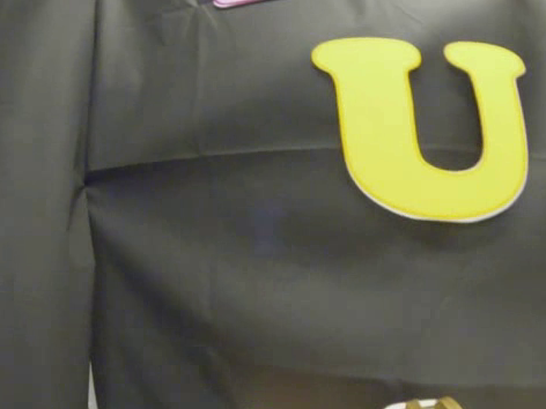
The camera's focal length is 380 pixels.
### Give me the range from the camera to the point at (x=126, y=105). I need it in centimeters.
46.7 cm

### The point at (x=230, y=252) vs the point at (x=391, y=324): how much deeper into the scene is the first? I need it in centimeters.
6.1 cm

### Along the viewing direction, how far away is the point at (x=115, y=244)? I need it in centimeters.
45.2 cm

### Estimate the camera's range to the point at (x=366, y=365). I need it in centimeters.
33.3 cm

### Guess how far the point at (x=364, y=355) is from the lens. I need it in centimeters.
33.4 cm

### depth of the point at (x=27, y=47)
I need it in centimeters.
36.9 cm

